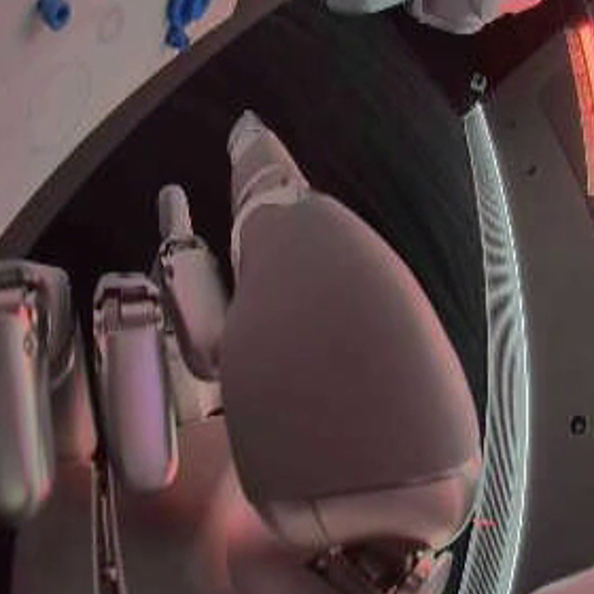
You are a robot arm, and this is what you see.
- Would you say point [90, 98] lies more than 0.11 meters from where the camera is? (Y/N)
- Y
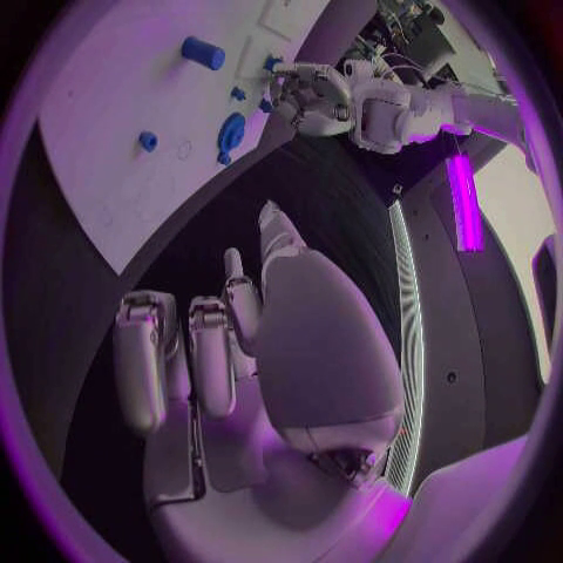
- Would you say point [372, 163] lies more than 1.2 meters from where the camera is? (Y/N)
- Y
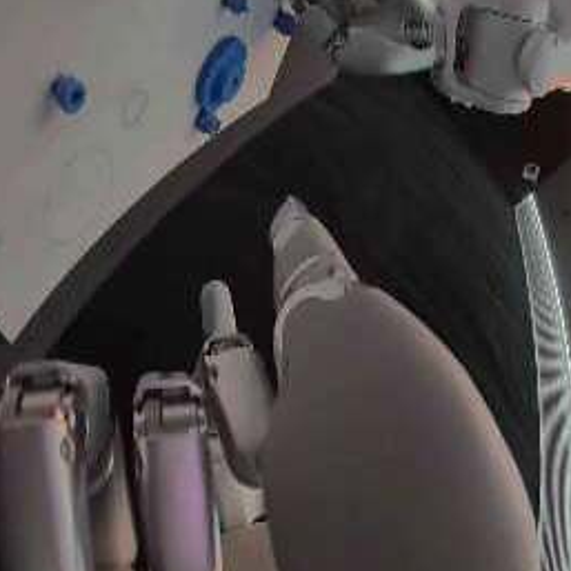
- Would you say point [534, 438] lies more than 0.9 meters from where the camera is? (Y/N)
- Y
